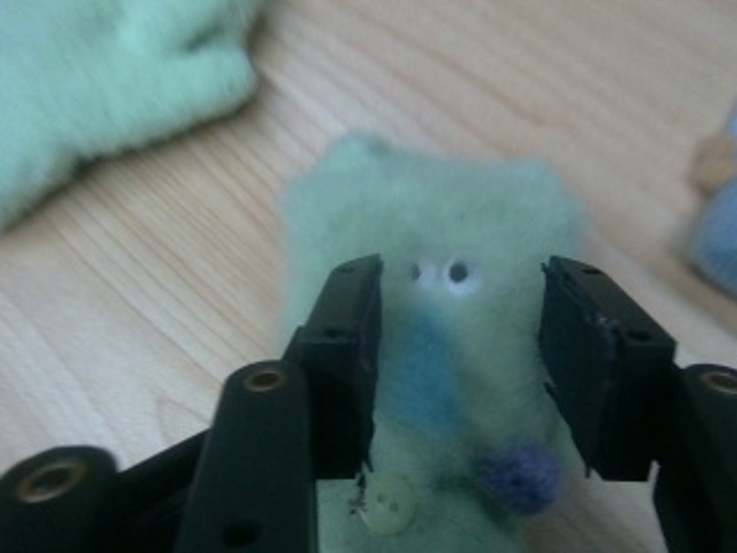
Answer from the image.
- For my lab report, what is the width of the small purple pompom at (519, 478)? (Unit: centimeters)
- 1.6 cm
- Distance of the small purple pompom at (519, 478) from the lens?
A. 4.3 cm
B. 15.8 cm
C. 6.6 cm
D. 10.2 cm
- D
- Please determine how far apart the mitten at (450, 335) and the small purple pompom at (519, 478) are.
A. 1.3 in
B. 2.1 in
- A
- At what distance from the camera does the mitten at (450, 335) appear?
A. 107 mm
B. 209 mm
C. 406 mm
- A
